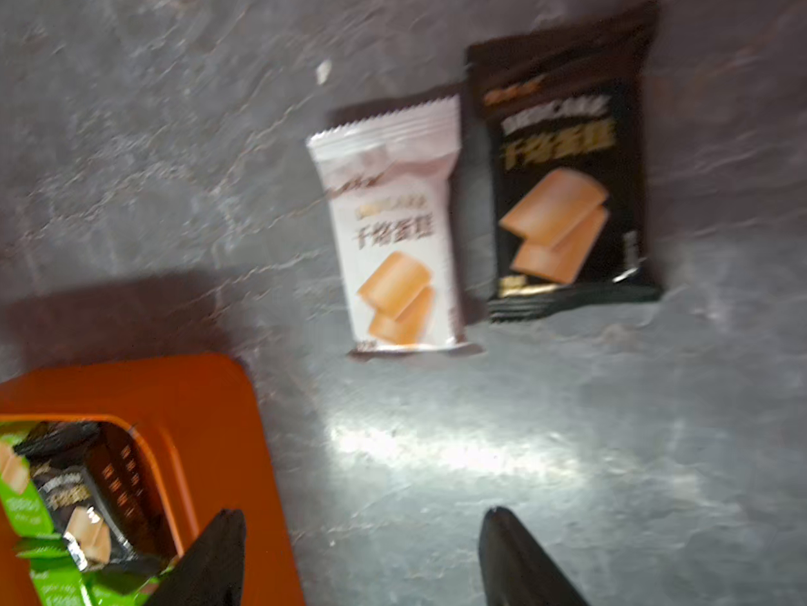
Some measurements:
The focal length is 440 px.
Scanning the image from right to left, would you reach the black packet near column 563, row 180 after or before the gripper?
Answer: before
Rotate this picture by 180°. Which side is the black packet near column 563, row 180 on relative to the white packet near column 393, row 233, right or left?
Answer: left
